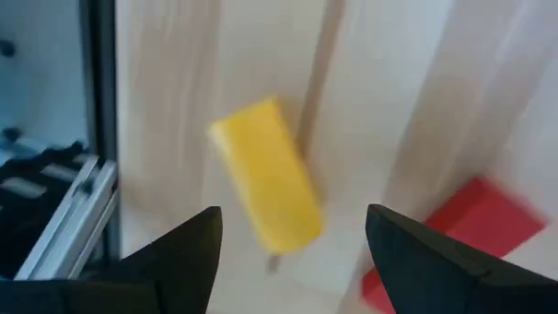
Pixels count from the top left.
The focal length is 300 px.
**Question:** Lateral shift needed to align the end effector with the yellow block at [268, 175]? Answer in a sentence.
**Answer:** It's 1.0 centimeters to the left.

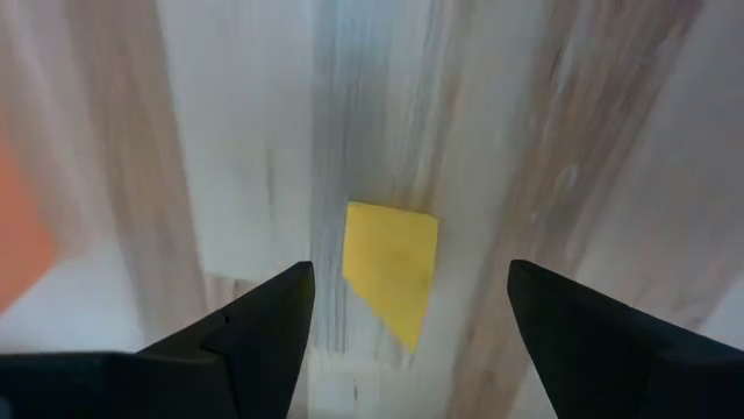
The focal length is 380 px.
**Question:** Lateral shift needed to align the end effector with the yellow block at [393, 270]? Answer in a sentence.
**Answer:** It's 0.4 centimeters to the left.

